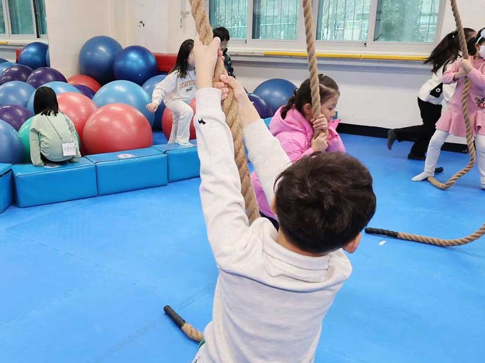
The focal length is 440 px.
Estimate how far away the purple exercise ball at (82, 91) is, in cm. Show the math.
Endpoints: (73, 85), (93, 97)
Actual size ≈ 29.0 cm
Size in pixels = √((93 − 73)² + (97 − 85)²) = 23 px
Depth = focal length × actual size / size in pixels = 440 × 29.0 / 23 = 554.8 cm
